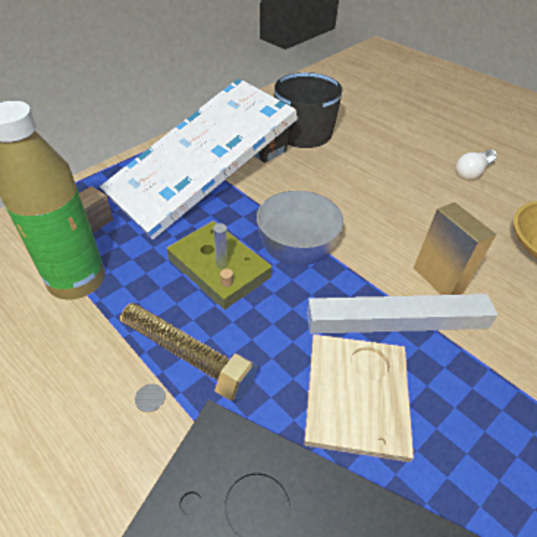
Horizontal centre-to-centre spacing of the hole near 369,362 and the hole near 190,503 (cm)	16.9 centimetres
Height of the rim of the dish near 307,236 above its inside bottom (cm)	2.3 centimetres
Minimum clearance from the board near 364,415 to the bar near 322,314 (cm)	0.6 centimetres
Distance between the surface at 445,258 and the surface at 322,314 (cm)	12.0 centimetres
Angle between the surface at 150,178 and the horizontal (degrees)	17°
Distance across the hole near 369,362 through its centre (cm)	3.0 centimetres
